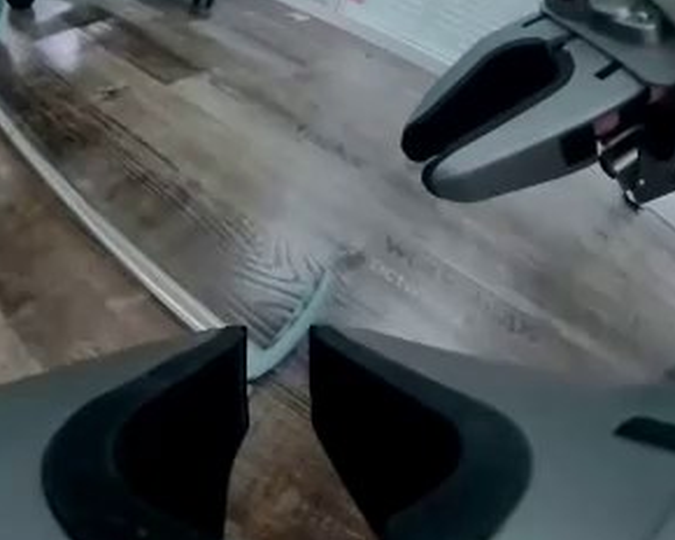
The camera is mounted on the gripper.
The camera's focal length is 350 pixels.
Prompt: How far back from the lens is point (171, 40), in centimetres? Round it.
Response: 46 centimetres.

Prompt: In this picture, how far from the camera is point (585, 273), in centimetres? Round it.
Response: It's about 49 centimetres away.

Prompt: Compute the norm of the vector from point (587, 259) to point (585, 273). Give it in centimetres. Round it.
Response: Close to 4 centimetres.

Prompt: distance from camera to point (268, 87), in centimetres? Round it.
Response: About 47 centimetres from the camera.

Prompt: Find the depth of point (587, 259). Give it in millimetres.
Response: About 514 millimetres from the camera.

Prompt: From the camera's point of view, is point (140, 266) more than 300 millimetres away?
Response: no

